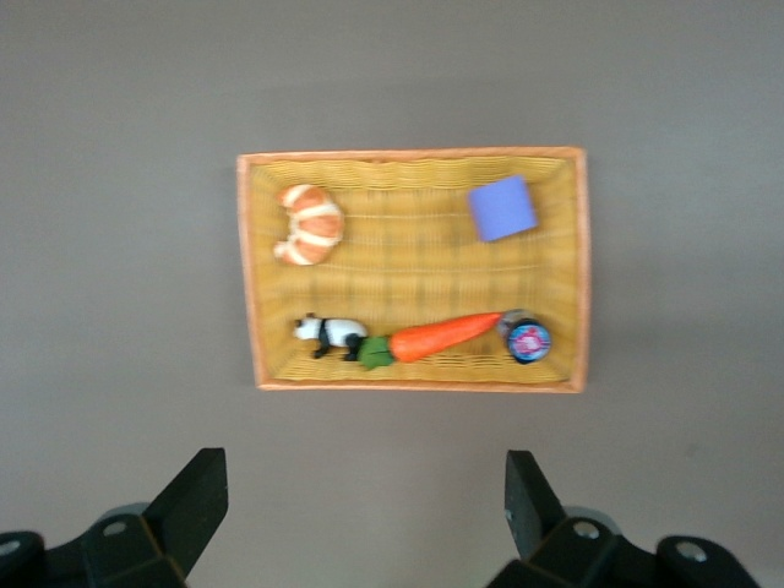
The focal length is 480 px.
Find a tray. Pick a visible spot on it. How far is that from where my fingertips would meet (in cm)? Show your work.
Where the fingertips would meet: at (366, 478), depth: about 16.4 cm
Tray: at (409, 263), depth: about 61.3 cm
Forward = object depth - fingertip depth = 61.3 - 16.4 = 44.9 cm
Right of the fingertips: about 2.8 cm
Down from the fingertips: about -10.8 cm
Distance = sqrt(forward^2 + right^2 + down^2) = sqrt(44.9^2 + 2.8^2 + (-10.8)^2) = 46.3 cm
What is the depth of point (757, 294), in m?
0.594
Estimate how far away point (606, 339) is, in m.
0.613
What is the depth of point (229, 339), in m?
0.645
